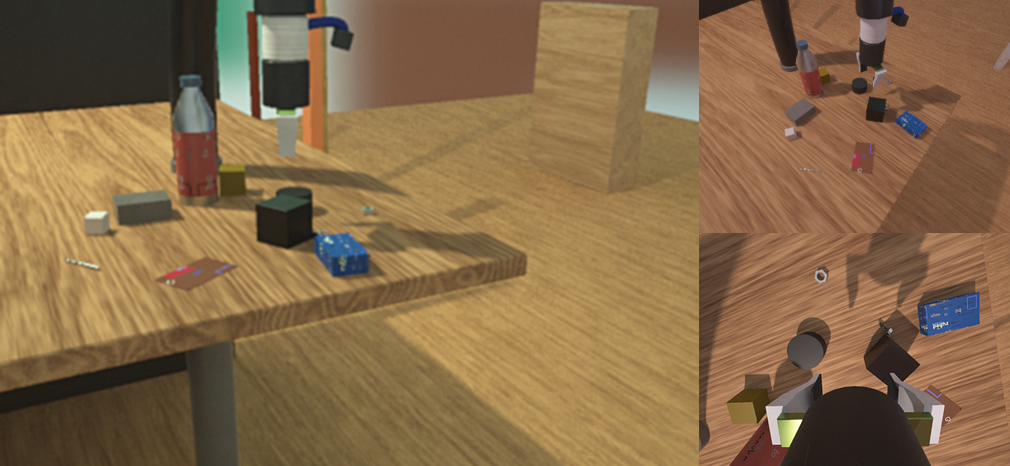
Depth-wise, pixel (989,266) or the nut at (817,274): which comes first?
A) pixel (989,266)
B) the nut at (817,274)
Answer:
B
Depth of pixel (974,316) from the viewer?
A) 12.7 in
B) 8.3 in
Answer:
B
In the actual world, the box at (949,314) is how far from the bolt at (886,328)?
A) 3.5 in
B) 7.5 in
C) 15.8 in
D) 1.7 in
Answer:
A
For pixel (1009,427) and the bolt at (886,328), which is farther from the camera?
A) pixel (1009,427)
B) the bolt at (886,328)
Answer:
A
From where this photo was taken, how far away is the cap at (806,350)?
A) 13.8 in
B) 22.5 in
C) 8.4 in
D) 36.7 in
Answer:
C
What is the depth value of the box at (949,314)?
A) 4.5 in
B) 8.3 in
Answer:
B
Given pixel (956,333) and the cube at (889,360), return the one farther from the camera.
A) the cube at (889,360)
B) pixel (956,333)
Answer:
B
